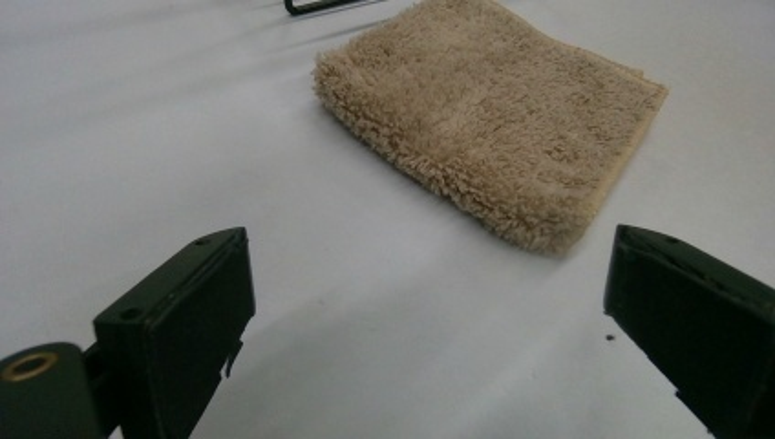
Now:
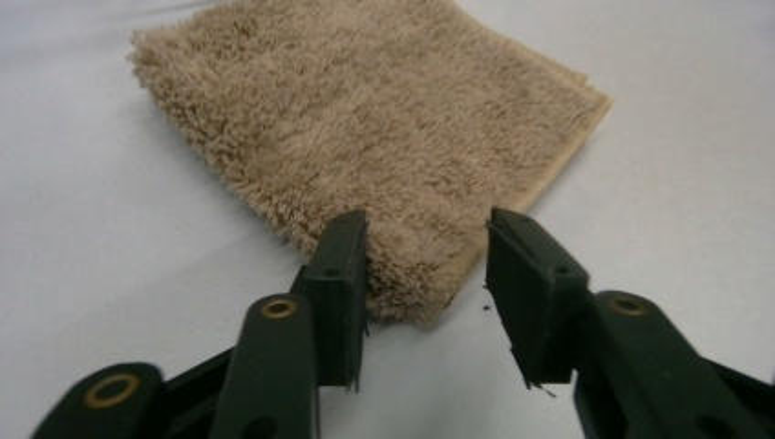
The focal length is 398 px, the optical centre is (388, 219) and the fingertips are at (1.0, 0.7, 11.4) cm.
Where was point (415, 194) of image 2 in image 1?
[538, 159]
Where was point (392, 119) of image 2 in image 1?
[510, 107]
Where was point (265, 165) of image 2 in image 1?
[426, 143]
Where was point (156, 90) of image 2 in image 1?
[338, 94]
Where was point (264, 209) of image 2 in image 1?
[433, 173]
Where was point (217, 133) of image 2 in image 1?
[388, 121]
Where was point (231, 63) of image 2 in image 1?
[383, 73]
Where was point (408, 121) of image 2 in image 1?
[521, 109]
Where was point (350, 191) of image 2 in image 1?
[494, 157]
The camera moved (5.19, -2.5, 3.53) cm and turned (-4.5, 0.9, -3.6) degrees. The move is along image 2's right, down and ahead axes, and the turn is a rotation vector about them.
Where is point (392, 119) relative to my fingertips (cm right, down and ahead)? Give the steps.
In image 1: (510, 107)
Lens distortion: small
With the camera's turn undone = (510, 107) rotated by (4.5, -0.9, 3.6) degrees = (514, 81)
Disparity in x = 514 − 392 = 122 px
Pixels from centre = 514 − 388 = 126 px
Depth = (focal length × move right − pixels from centre × move ahead) ÷ disparity = (398 × 5.19 − 126 × 3.53) ÷ 122 = (2065.62 − 444.78) ÷ 122 = 1620.84 ÷ 122 = 13.3 cm
Right of the camera = (x − centre x) × depth ÷ focal length = (392 − 388) × 13.3 ÷ 398 = 0.1 cm
Down from the camera = (y − centre y) × depth ÷ focal length = (119 − 219) × 13.3 ÷ 398 = -3.3 cm
From the fingertips = (right, down, depth) − fingertips = (0.1, -3.3, 13.3) − (1.0, 0.7, 11.4) = (-0.9, -4.0, 1.9) cm
Would the fingertips close on that exact spot? no
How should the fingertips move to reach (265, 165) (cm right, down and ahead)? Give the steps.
In image 1: (426, 143)
Lens distortion: small
With the camera's turn undone = (426, 143) rotated by (4.5, -0.9, 3.6) degrees = (426, 113)
Disparity in x = 426 − 265 = 161 px
Pixels from centre = 426 − 388 = 38 px
Depth = (focal length × move right − pixels from centre × move ahead) ÷ disparity = (398 × 5.19 − 38 × 3.53) ÷ 161 = (2065.62 − 134.14) ÷ 161 = 1931.48 ÷ 161 = 12.0 cm
Right of the camera = (x − centre x) × depth ÷ focal length = (265 − 388) × 12.0 ÷ 398 = -3.7 cm
Down from the camera = (y − centre y) × depth ÷ focal length = (165 − 219) × 12.0 ÷ 398 = -1.6 cm
From the fingertips = (right, down, depth) − fingertips = (-3.7, -1.6, 12.0) − (1.0, 0.7, 11.4) = (-4.7, -2.3, 0.6) cm
Would the fingertips close on that exact spot? no
